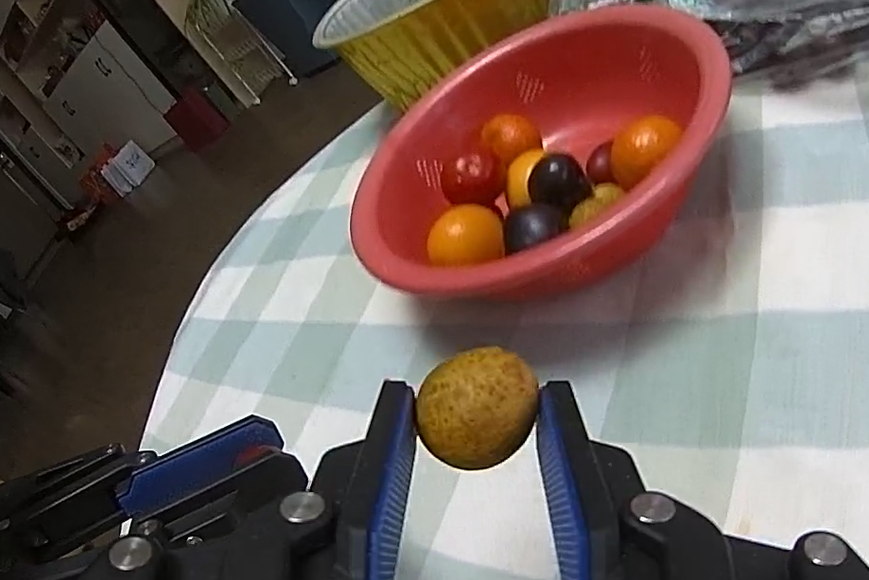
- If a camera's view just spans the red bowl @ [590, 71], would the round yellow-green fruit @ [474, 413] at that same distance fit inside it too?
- Yes
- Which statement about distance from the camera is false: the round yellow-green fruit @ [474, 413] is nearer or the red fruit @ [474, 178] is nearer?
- The red fruit is nearer
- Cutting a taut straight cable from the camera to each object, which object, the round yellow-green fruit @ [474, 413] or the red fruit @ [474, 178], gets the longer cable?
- The red fruit
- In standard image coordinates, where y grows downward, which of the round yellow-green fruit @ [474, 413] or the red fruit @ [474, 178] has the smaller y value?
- The red fruit
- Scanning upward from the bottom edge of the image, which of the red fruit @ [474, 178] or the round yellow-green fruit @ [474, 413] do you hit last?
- The red fruit
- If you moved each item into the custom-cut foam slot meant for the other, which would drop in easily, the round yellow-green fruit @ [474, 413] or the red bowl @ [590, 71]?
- The round yellow-green fruit
